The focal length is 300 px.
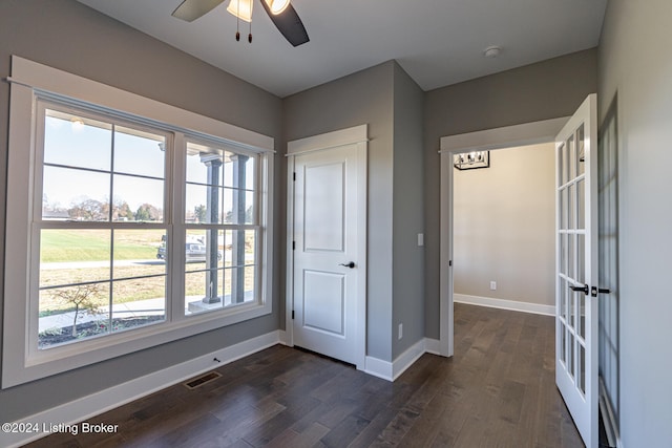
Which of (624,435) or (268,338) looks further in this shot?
(268,338)

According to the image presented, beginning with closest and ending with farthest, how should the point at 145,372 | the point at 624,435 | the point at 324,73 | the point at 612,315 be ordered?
the point at 624,435 < the point at 612,315 < the point at 145,372 < the point at 324,73

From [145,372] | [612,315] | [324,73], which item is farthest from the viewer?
[324,73]

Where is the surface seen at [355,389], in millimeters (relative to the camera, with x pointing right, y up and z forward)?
(151, -1291, 2373)

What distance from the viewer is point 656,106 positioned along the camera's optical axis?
1.16m

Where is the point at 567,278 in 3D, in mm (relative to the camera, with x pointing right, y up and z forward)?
(1624, -383, 2139)

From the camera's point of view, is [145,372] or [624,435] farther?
[145,372]

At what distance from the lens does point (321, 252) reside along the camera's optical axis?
3.03 m

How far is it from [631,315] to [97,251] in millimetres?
3159

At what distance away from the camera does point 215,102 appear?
8.98 ft

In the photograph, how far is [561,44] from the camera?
2.36 meters

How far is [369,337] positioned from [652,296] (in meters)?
1.89

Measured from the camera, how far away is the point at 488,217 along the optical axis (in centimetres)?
488

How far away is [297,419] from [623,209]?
89.3 inches

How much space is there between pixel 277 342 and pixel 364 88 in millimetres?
2729

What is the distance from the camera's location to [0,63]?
169 cm

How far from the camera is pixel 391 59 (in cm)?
261

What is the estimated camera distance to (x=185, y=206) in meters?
2.56

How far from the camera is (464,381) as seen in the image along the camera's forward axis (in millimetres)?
2512

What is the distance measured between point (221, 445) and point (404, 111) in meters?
2.85

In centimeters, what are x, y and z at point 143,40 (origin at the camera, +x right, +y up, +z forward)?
(-143, 136, 226)

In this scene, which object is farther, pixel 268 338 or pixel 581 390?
pixel 268 338

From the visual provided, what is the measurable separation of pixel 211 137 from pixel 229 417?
7.20 feet
